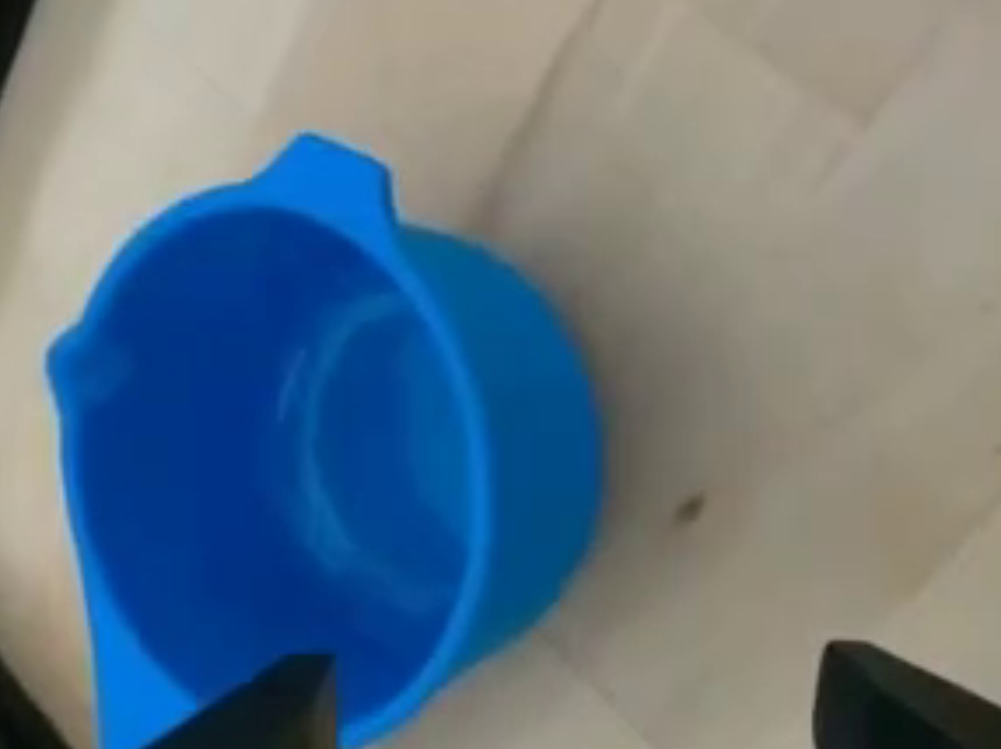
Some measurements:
the blue cup located at (320,484) camera depth:
8.1 inches
grip width for the blue cup located at (320,484):
3.3 inches
